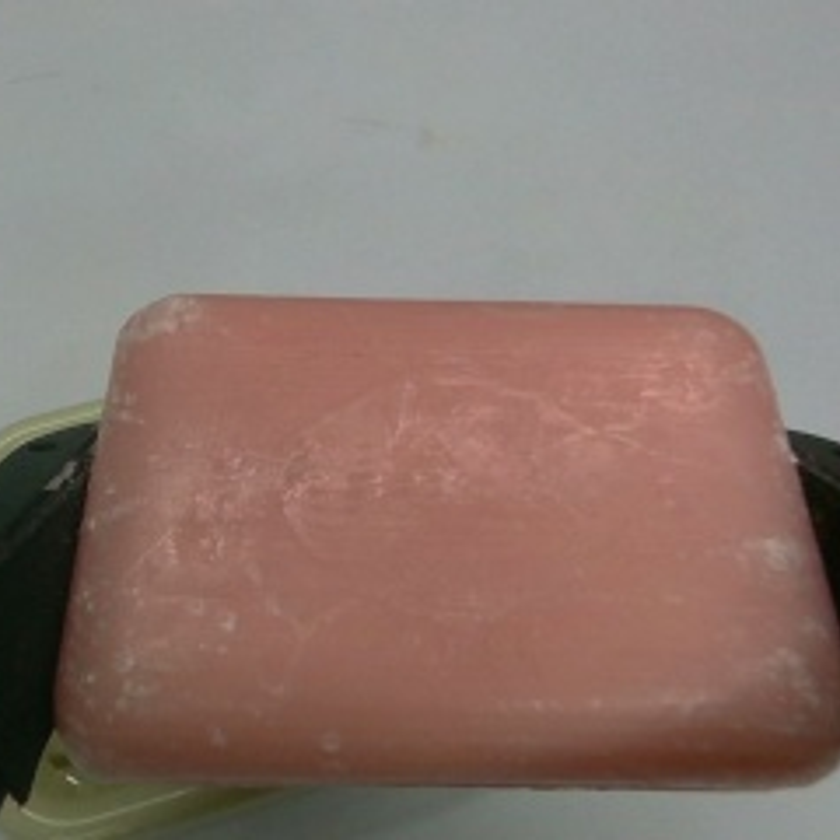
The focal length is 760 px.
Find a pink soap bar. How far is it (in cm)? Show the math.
Pixel: (449, 568)
Edge pixels: (454, 781), (459, 305)
Size in pixels = √((459 − 454)² + (781 − 305)²) = 476 px
Actual size ≈ 4.6 cm
Distance from the camera = focal length × actual size / size in pixels = 760 × 4.6 / 476 = 7.3 cm
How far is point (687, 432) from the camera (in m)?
0.08
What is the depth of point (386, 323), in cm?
8.0
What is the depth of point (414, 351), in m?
0.08
